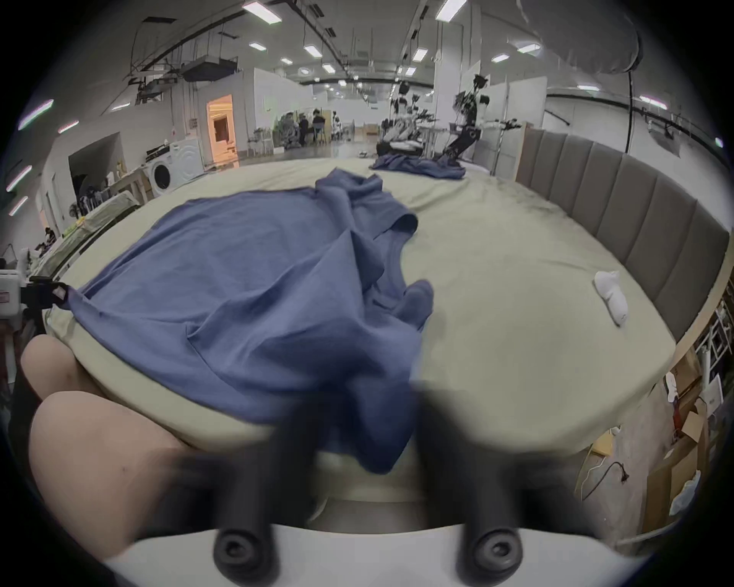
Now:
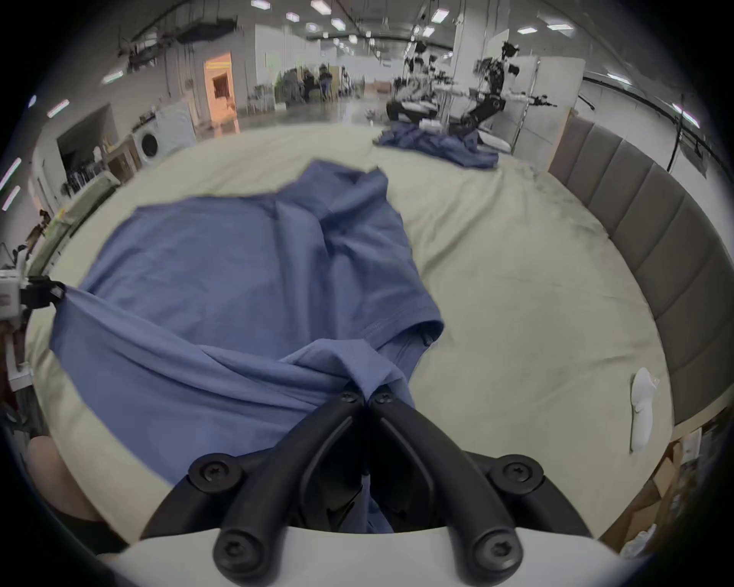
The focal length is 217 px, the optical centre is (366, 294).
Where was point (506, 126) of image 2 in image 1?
[486, 155]
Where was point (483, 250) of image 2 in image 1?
[444, 209]
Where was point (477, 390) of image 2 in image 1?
[444, 250]
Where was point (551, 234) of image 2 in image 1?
[503, 208]
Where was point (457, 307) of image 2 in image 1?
[427, 225]
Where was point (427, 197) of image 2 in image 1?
[408, 190]
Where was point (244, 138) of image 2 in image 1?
[266, 166]
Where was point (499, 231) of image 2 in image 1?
[458, 204]
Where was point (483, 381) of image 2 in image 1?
[447, 248]
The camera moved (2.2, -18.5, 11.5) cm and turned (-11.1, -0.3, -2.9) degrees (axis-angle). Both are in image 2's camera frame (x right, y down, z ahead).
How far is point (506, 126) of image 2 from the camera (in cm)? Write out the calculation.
Match in image 1: (486, 155)
Lens distortion: too large to triangulate
Depth ~ 226.4 cm
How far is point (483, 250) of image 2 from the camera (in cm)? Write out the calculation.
Match in image 1: (444, 209)
Lens distortion: too large to triangulate
Depth ~ 25.3 cm
